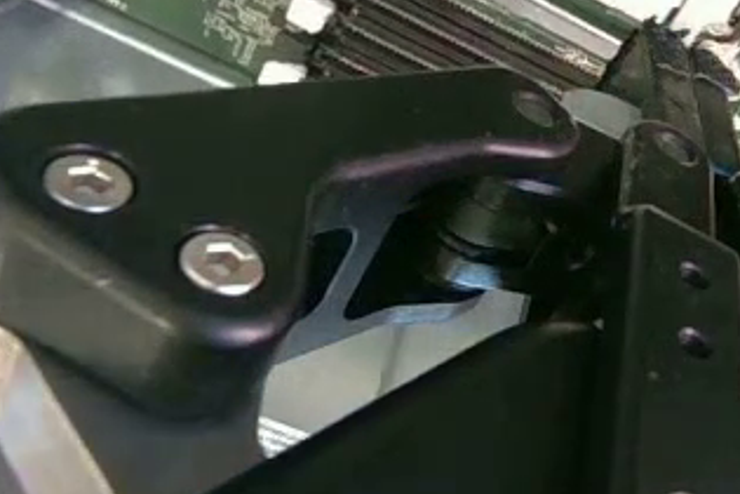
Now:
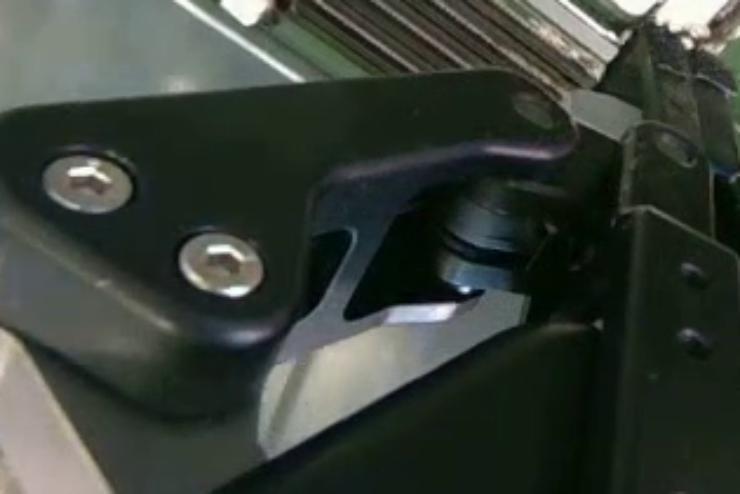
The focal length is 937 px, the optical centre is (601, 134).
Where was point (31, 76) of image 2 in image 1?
hidden
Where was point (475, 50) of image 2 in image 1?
hidden
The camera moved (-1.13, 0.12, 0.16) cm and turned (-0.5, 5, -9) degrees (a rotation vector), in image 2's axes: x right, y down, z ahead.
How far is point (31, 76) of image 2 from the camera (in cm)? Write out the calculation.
Same point in image 1: hidden, so can't triangulate
Depth by eye: about 18.9 cm
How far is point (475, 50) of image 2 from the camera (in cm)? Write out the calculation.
Same point in image 1: hidden, so can't triangulate
Depth by eye: about 24.8 cm
